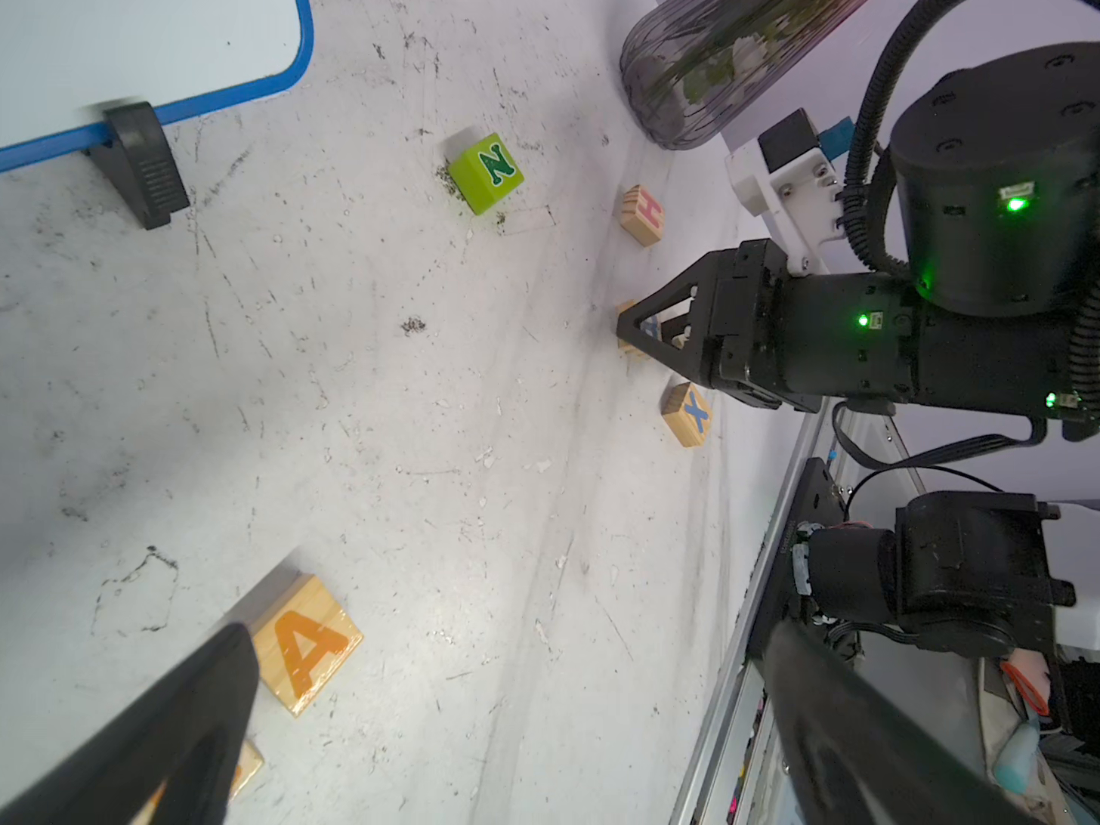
For the block at (x=487, y=174), the width is 3.3 centimeters.
